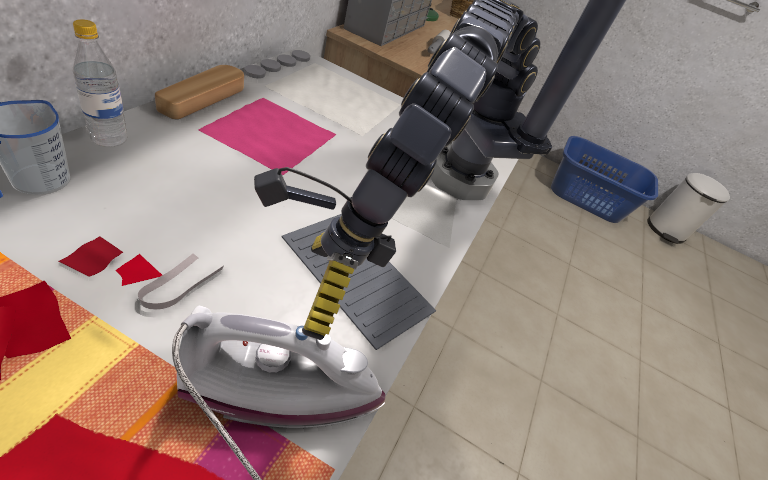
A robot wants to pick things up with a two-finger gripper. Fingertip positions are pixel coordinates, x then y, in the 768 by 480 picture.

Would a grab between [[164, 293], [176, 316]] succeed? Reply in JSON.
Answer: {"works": true}

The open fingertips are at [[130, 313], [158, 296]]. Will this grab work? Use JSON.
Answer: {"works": true}

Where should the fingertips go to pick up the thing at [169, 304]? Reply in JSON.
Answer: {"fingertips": [[168, 288], [187, 311]]}

